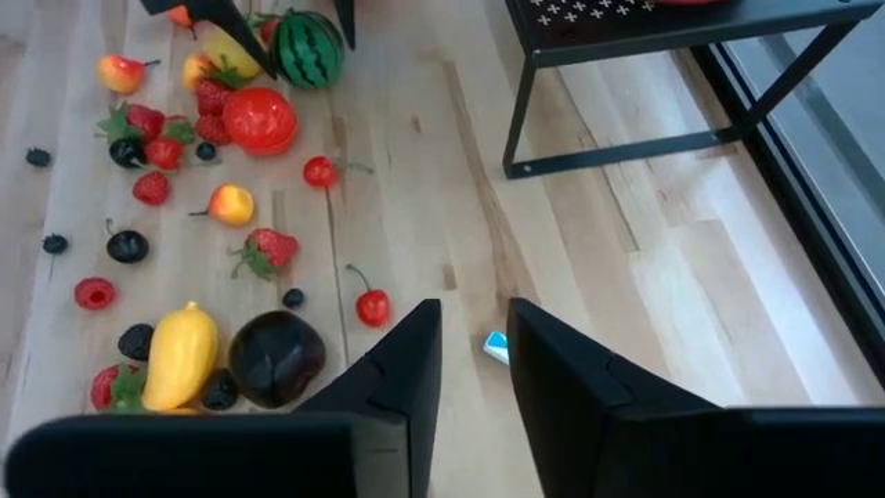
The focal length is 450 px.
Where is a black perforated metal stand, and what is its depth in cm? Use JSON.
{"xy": [563, 42], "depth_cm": 24.7}
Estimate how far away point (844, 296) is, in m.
0.325
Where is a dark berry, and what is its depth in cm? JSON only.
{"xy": [133, 345], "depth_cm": 29.4}
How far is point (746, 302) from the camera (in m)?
0.328
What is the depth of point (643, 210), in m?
0.358
